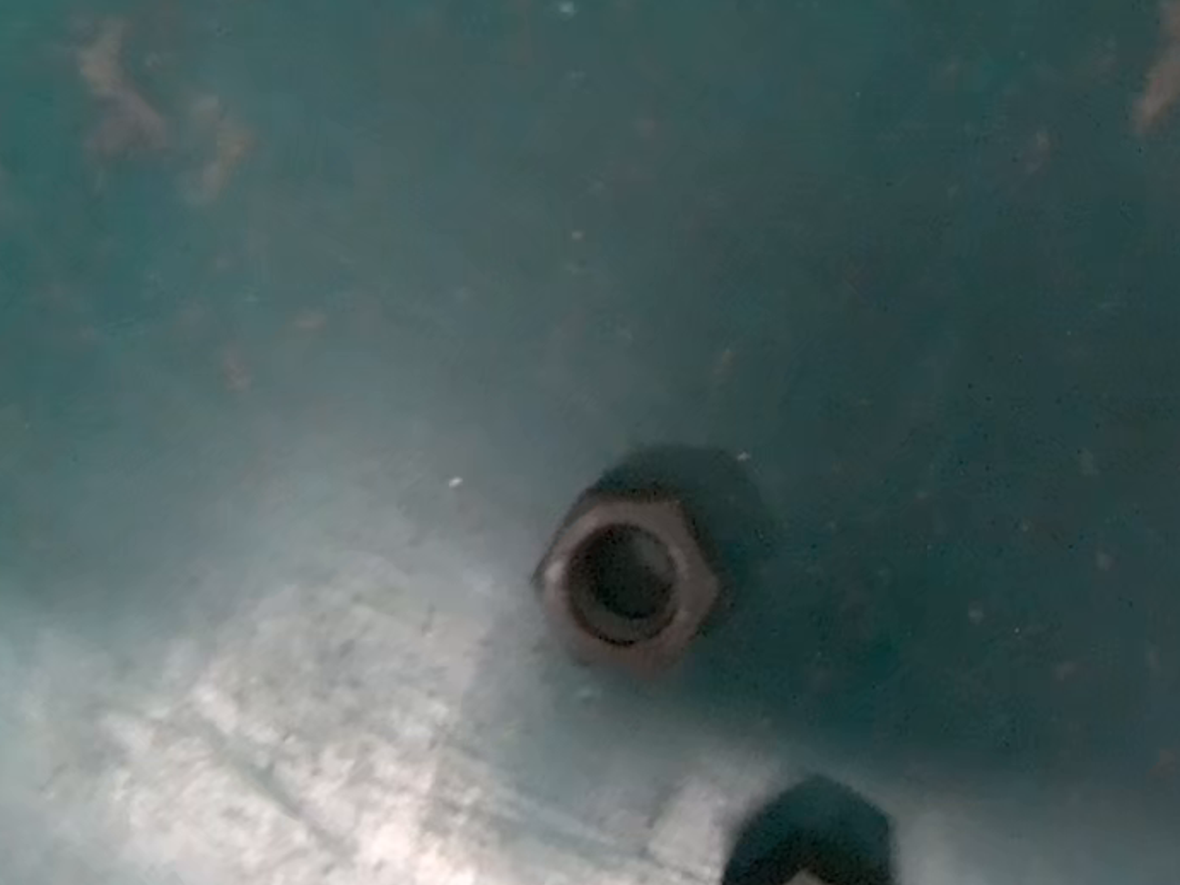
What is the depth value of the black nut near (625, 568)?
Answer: around 13 cm
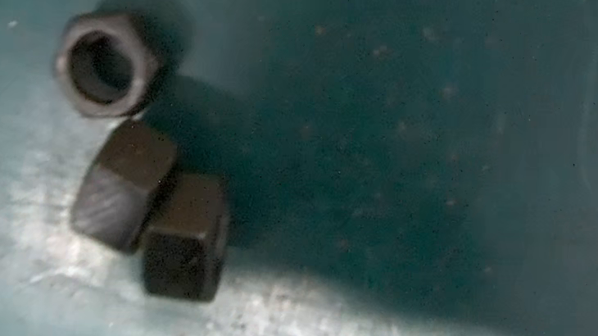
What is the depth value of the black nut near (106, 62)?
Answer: around 11 cm
